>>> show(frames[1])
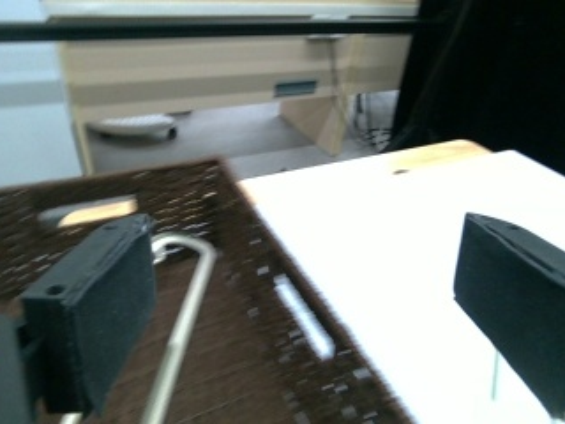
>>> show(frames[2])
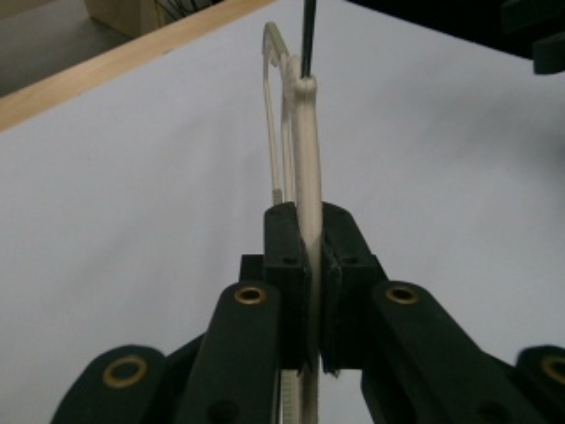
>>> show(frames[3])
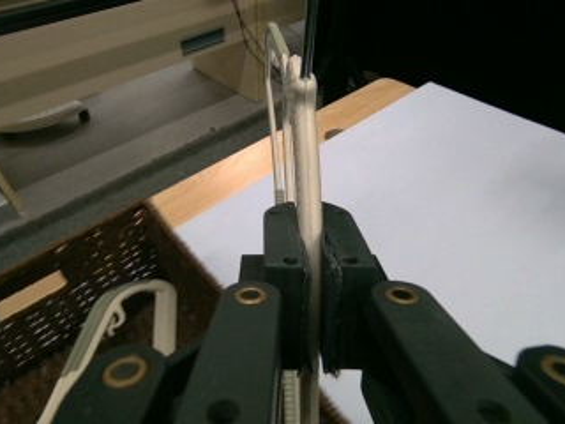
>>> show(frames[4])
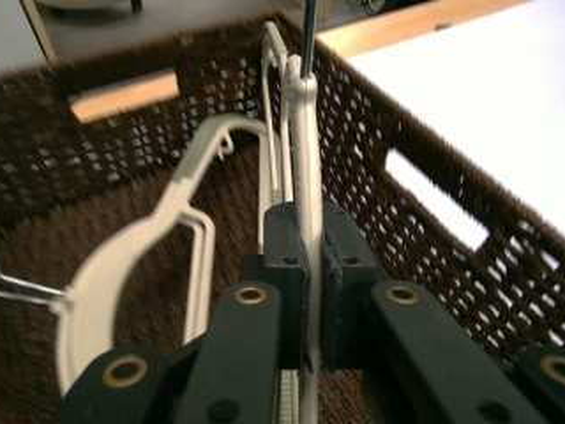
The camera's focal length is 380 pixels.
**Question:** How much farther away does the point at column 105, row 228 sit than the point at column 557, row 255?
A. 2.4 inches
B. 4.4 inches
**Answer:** B.

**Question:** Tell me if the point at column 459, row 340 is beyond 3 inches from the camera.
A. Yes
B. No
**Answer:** B.

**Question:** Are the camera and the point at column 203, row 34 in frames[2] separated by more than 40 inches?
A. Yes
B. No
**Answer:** B.

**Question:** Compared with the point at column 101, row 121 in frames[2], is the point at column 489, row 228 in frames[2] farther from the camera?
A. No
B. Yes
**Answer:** A.

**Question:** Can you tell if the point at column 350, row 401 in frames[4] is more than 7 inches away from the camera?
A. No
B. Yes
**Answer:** B.

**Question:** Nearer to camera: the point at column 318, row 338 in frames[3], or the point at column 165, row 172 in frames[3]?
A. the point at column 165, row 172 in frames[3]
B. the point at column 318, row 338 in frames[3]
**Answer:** B.

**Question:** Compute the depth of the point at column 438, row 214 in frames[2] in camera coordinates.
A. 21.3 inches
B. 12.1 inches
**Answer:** B.

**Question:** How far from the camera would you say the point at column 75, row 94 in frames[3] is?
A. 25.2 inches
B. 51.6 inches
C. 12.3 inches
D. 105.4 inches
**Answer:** B.

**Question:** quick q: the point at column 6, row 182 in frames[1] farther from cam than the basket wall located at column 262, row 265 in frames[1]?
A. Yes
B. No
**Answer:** A.

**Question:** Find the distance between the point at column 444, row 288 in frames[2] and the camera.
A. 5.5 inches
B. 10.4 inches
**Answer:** B.

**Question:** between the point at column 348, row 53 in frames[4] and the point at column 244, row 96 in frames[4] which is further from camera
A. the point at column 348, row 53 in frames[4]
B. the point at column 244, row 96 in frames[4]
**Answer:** A.

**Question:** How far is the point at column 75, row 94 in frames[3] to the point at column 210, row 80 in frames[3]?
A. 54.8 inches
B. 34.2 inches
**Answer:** B.

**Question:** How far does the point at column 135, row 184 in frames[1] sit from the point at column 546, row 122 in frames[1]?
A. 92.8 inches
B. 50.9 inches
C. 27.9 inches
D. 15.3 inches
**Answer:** B.

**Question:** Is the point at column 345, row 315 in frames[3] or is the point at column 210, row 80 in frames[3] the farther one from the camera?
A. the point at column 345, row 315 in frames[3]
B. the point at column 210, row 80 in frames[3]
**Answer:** B.

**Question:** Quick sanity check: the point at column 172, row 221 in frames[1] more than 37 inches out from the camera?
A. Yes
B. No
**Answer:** B.

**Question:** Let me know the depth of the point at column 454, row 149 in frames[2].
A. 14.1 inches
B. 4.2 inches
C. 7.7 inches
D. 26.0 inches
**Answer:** A.

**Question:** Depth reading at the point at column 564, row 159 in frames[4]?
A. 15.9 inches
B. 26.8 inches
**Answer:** A.

